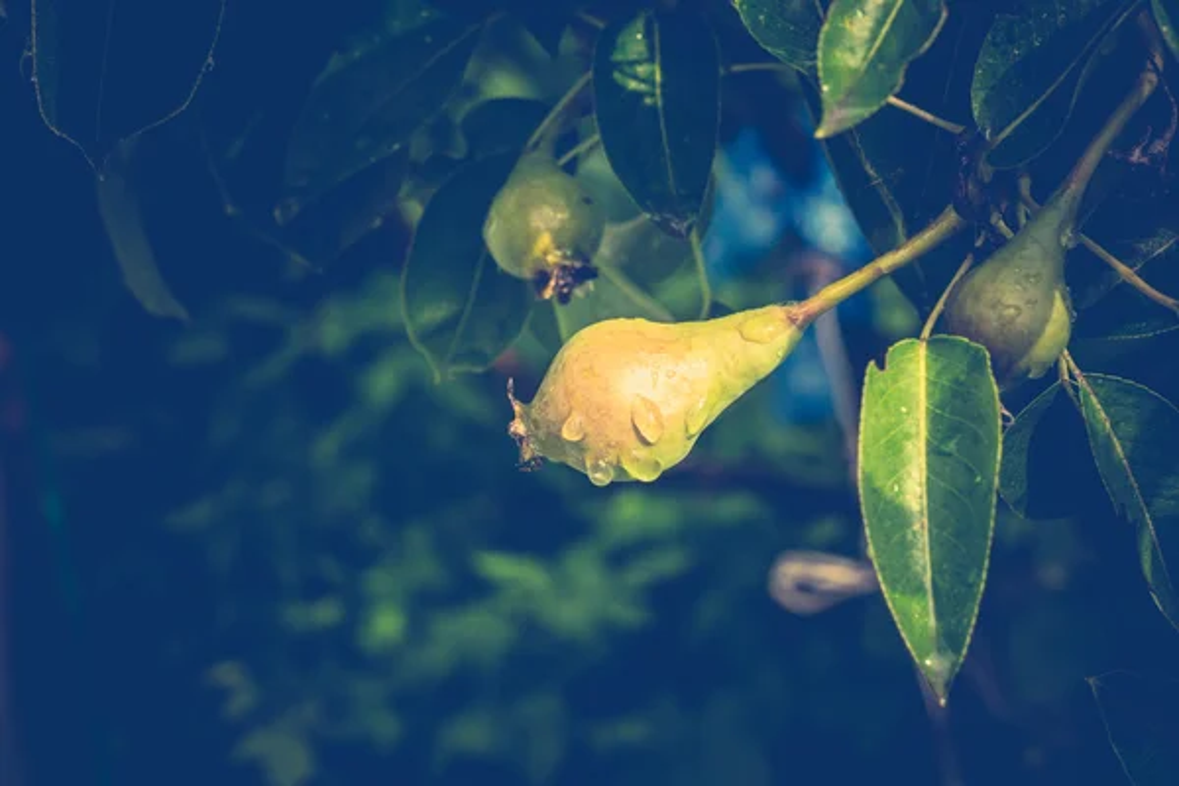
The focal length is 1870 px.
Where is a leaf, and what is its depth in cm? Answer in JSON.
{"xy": [930, 494], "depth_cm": 29.7}
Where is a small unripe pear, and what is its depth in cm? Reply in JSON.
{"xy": [645, 390], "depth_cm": 31.0}
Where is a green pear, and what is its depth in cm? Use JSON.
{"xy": [1020, 297], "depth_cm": 29.7}
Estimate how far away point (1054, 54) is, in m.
0.303
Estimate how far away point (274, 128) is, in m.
0.372
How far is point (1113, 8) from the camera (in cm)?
30.1
